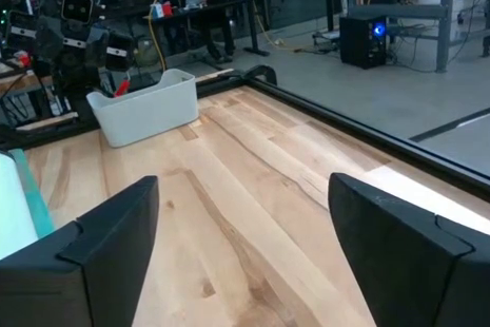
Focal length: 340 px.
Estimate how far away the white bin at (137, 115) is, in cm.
60.2
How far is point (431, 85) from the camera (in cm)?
273.2
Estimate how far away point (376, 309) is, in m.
0.083
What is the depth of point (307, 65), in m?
3.863
